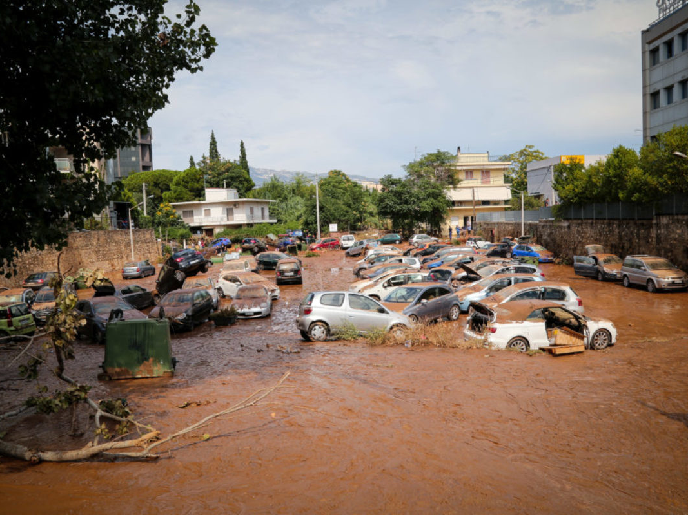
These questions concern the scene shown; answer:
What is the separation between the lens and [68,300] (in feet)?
24.1

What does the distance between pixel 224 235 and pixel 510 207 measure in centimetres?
3878

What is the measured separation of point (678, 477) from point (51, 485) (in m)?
7.74

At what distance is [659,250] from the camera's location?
30.1 meters

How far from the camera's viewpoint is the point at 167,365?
11731 mm

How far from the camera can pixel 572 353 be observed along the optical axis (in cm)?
1401

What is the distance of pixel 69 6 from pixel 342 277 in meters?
28.5

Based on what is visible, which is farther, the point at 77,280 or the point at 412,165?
the point at 412,165

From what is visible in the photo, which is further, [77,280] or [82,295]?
[82,295]

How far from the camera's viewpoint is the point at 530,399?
1001 centimetres

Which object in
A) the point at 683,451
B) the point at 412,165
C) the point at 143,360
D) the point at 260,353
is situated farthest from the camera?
the point at 412,165

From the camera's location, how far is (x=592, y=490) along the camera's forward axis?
649 centimetres

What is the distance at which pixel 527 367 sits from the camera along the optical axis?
12409 mm

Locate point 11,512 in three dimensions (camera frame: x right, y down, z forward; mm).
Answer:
(-3489, 2674, 5501)

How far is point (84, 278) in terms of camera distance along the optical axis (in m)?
8.06

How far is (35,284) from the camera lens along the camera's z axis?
100ft

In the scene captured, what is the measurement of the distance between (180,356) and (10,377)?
4168mm

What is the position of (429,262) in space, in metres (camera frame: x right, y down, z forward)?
(5.40, 0.30, 33.70)

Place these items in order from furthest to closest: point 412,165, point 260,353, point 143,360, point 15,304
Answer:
point 412,165 > point 15,304 > point 260,353 > point 143,360

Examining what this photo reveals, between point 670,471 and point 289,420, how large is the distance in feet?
17.9

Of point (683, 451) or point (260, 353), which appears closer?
point (683, 451)

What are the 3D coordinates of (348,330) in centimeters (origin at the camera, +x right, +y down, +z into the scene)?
(13, 218, 1588)

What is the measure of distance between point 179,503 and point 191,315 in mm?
14493
